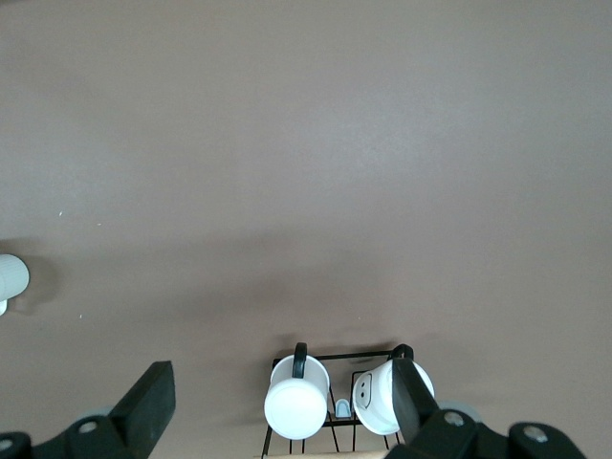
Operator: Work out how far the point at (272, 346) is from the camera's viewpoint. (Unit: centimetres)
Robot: ~65.5 cm
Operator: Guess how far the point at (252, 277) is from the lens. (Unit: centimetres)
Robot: ~63.8 cm
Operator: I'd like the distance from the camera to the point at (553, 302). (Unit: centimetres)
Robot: ~62.4 cm
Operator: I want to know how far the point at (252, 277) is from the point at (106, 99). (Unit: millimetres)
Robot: ~380 mm
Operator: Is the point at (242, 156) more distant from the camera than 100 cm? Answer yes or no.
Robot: no
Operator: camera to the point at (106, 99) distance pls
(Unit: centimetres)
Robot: ~60.3 cm
